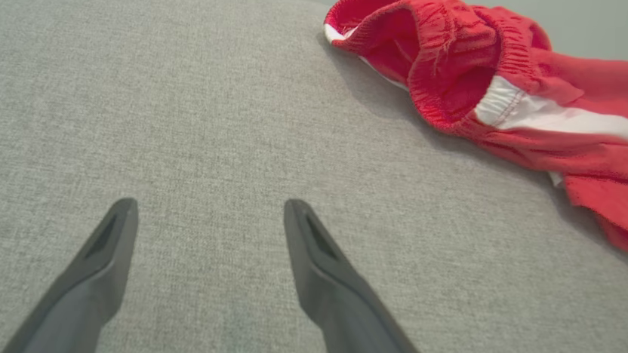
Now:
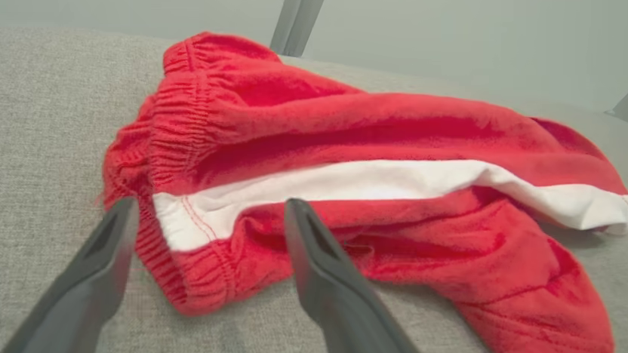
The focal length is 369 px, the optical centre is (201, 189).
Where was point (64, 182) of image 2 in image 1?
[222, 81]
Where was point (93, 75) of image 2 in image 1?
[233, 13]
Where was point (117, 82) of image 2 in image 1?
[252, 20]
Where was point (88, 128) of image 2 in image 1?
[234, 49]
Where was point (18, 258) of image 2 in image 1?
[196, 121]
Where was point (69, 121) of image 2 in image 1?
[219, 42]
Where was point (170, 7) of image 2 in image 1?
out of view
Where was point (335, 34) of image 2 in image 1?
hidden
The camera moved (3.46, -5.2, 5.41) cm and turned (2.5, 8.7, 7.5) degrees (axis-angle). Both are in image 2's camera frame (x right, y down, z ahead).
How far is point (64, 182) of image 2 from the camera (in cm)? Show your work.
In image 1: (222, 81)
Lens distortion: small
Corrected for the turn = (222, 81) rotated by (-2.5, -8.7, -7.5) degrees = (153, 100)
Disparity in x = 153 - 64 = 89 px
Pixels from centre = 153 - 201 = -48 px
Depth = (focal length × move right - pixels from centre × move ahead) / disparity = (369 × 3.46 - (-48) × 5.41) / 89 = (1276.74 - (-259.68)) / 89 = 1536.42 / 89 = 17.3 cm
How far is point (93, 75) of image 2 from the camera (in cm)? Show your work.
In image 1: (233, 13)
Lens distortion: small
Corrected for the turn = (233, 13) rotated by (-2.5, -8.7, -7.5) degrees = (155, 33)
Disparity in x = 155 - 93 = 62 px
Pixels from centre = 155 - 201 = -46 px
Depth = (focal length × move right - pixels from centre × move ahead) / disparity = (369 × 3.46 - (-46) × 5.41) / 62 = (1276.74 - (-248.86)) / 62 = 1525.6 / 62 = 24.6 cm
